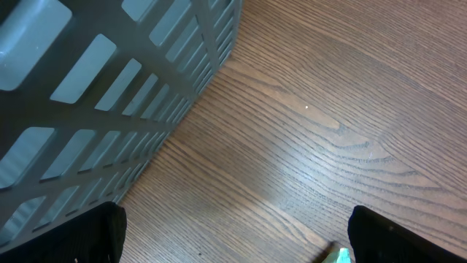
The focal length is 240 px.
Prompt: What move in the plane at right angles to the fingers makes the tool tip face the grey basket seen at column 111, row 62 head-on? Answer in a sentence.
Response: Shift 5.1 centimetres to the left and 5.5 centimetres up.

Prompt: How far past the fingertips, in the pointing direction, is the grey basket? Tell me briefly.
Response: 3.0 centimetres or so.

